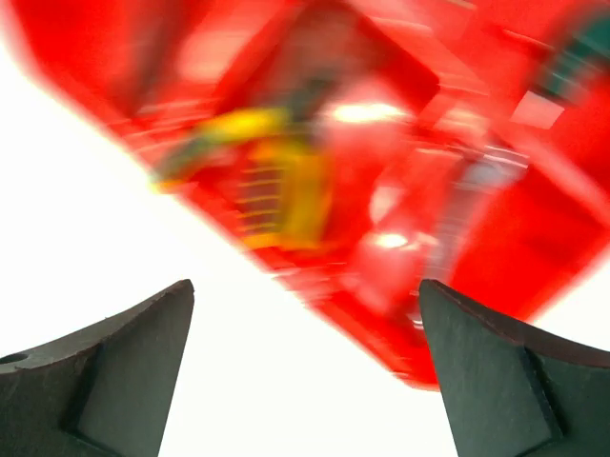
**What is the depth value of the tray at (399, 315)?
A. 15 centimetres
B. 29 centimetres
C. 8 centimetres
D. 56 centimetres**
B.

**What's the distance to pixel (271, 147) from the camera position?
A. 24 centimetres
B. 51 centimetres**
A.

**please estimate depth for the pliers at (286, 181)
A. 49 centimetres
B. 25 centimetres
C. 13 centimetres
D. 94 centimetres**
B.

